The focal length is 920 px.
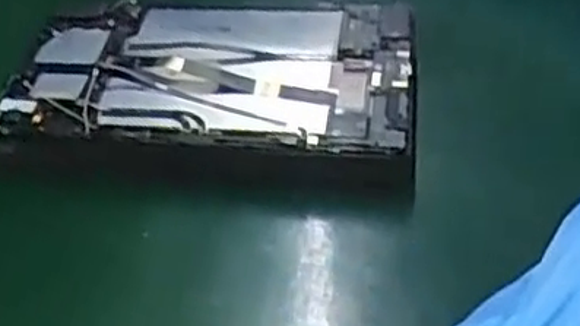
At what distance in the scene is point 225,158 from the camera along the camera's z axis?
505 millimetres

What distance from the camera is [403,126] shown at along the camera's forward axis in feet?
1.66

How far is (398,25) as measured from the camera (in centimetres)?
57.1

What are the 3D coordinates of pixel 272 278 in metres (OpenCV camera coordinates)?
(-0.009, 0.058, 0.456)

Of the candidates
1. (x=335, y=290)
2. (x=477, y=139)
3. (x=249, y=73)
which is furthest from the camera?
(x=477, y=139)

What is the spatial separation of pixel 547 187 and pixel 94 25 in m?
0.32

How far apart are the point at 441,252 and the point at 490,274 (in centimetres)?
2.7

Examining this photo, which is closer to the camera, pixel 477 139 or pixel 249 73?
pixel 249 73

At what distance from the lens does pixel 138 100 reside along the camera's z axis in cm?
54.1

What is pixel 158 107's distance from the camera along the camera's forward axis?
533mm

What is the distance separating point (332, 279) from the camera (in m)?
0.46

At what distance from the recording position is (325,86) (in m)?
0.54

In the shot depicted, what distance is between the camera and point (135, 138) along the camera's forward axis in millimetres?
511

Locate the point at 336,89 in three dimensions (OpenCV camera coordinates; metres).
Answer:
(0.027, -0.042, 0.536)

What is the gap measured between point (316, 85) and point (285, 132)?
5.0cm

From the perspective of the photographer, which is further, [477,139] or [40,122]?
[477,139]

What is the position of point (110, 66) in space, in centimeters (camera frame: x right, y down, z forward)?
(-11.1, -5.9, 56.2)

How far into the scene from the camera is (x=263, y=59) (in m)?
0.56

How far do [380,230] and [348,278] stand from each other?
0.138 ft

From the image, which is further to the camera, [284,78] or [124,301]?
[284,78]

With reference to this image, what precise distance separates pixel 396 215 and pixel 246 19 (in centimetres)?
17.5

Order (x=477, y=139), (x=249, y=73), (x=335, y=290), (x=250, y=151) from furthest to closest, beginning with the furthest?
1. (x=477, y=139)
2. (x=249, y=73)
3. (x=250, y=151)
4. (x=335, y=290)

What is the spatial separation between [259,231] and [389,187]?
7.3cm
